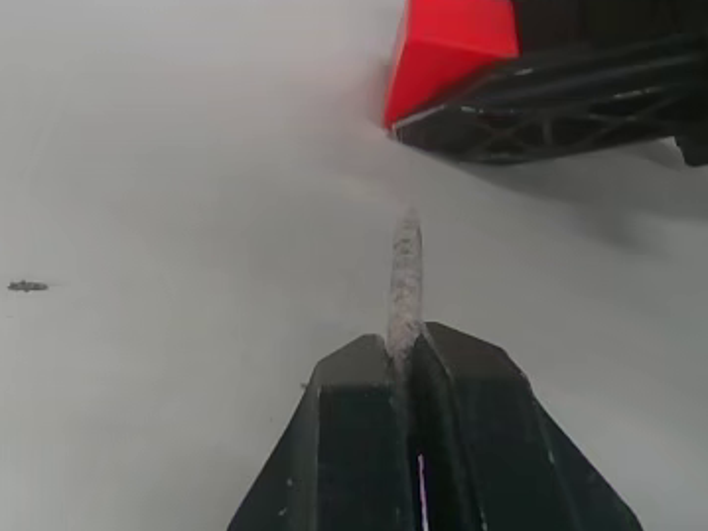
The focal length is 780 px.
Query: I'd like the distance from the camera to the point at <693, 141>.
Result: 19.3 centimeters or so.
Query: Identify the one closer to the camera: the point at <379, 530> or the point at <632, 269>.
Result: It looks like the point at <379, 530> is nearer.
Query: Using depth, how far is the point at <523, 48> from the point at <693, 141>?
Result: roughly 4.8 centimeters
